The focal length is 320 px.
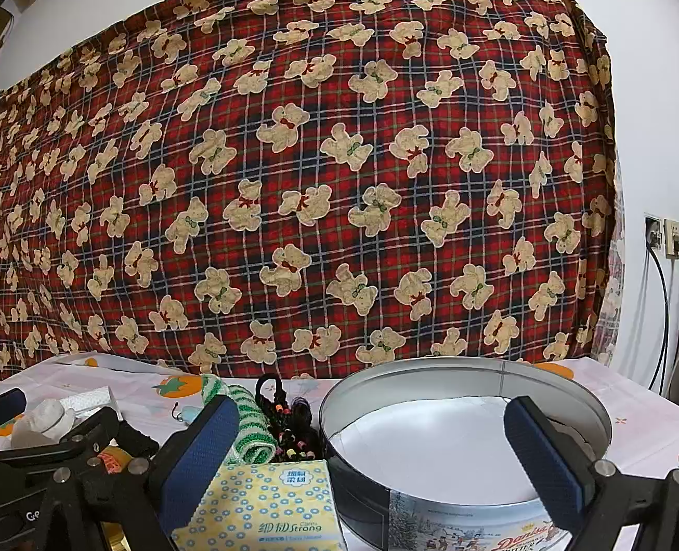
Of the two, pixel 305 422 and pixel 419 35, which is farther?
pixel 419 35

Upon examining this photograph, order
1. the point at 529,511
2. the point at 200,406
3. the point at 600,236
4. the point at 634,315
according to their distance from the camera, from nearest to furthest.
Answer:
the point at 529,511, the point at 200,406, the point at 600,236, the point at 634,315

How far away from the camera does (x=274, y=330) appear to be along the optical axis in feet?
1.526

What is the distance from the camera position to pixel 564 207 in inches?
17.52

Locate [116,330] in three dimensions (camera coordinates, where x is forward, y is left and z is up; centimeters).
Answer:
(47.1, 40.8, -8.7)

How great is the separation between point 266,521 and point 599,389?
483 millimetres

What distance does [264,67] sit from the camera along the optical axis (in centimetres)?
41.7

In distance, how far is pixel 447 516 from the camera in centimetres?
12.7

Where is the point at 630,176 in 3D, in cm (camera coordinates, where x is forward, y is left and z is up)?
(45.0, -61.7, 24.1)

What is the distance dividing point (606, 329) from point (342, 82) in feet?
2.028

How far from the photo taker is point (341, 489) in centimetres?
17.9

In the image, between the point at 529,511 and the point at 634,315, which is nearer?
the point at 529,511

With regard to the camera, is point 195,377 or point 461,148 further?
point 195,377

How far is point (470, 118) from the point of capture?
41.8cm

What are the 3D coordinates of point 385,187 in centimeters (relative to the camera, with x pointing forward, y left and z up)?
(42.7, -6.2, 12.3)

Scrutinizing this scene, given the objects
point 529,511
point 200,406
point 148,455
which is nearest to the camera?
point 529,511

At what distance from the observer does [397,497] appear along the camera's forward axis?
14.1 cm

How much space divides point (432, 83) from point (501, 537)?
548 millimetres

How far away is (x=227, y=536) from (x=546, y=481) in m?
0.154

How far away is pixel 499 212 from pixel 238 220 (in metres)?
0.392

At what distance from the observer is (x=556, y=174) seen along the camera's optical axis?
1.472ft

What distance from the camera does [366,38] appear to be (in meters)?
0.399

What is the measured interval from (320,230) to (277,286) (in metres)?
0.099
